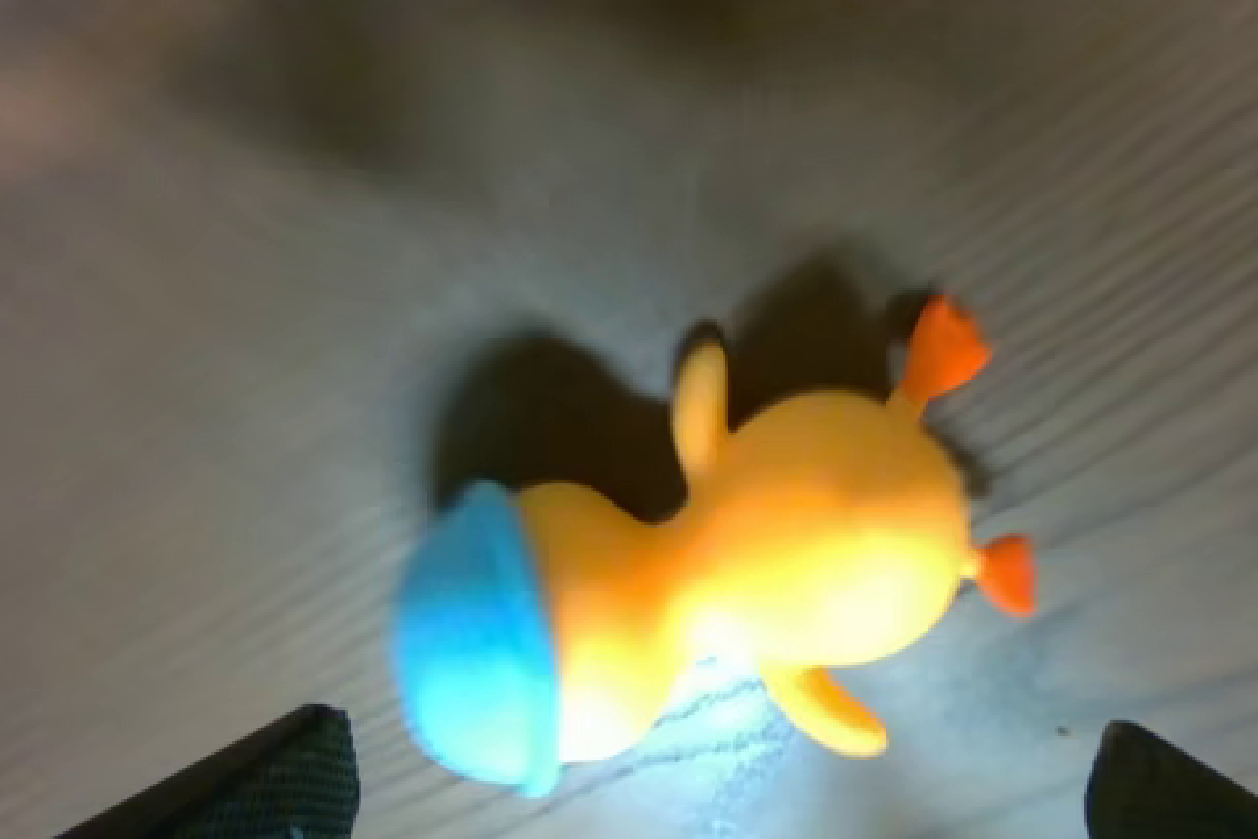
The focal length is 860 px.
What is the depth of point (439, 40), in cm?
14.1
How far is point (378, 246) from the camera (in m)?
0.15
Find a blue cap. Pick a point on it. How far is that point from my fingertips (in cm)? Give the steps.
Where the fingertips would meet: pixel (707, 785), depth ≈ 9.5 cm
Blue cap: pixel (468, 623), depth ≈ 13.5 cm
Ahead = object depth - fingertip depth = 13.5 - 9.5 = 4.0 cm
Right of the fingertips ≈ -3.8 cm
Down from the fingertips ≈ -1.1 cm
Distance = √(ahead² + right² + down²) = √(4.0² + (-3.8)² + (-1.1)²) = 5.6 cm
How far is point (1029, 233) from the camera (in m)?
0.16
